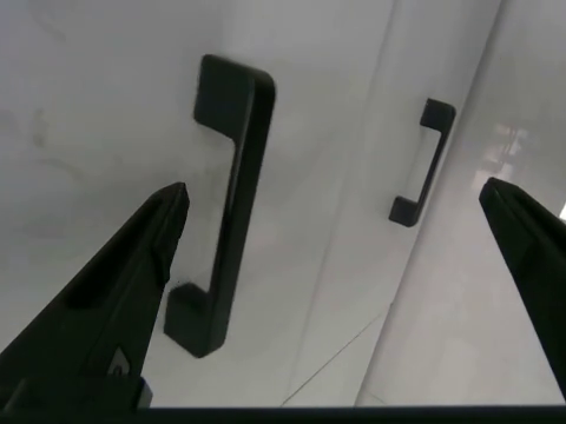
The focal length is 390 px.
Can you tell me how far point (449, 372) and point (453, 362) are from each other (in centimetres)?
1.8

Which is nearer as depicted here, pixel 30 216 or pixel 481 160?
pixel 30 216

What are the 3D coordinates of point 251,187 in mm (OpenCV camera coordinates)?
(-10, -8, 129)

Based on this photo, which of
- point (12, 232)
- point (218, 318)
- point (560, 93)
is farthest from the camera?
point (560, 93)

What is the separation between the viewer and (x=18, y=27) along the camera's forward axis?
0.257 ft

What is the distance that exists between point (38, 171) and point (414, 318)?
0.52 meters

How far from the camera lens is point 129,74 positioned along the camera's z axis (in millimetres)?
96

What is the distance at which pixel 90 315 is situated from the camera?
0.08 m

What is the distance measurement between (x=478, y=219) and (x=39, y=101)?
0.47 m

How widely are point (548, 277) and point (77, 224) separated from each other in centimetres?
11.9

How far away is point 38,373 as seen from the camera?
6.6cm

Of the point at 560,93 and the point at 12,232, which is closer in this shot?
the point at 12,232

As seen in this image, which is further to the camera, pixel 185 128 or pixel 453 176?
pixel 453 176

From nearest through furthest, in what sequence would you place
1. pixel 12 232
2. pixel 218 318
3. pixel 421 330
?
pixel 12 232
pixel 218 318
pixel 421 330

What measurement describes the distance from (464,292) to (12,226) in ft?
1.64

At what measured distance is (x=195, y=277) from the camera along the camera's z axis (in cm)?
14.5

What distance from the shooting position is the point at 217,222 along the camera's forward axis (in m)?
0.14

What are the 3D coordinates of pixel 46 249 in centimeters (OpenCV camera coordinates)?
(-5.8, 0.9, 9.8)

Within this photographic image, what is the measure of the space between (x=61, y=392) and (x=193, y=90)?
80 millimetres

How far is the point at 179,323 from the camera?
14.6cm

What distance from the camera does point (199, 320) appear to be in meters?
0.14

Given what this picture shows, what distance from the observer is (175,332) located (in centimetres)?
14.8

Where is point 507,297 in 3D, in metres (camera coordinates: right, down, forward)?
(0.276, 0.105, 0.449)
